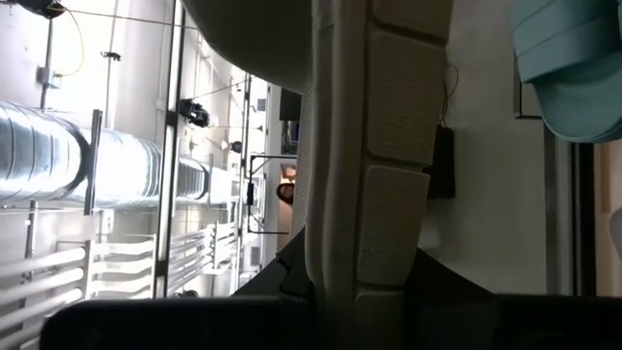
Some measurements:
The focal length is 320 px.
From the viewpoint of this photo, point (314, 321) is 6 cm away.
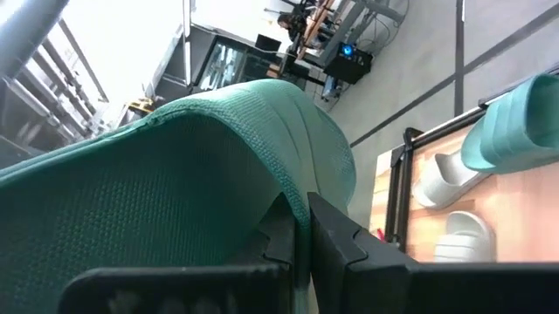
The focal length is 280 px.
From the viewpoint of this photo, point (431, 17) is 264 cm away.
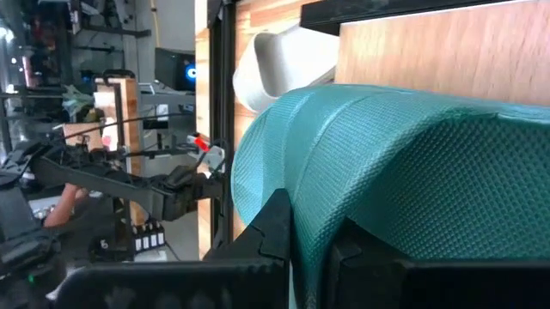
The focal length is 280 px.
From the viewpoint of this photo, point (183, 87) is 182 cm away.
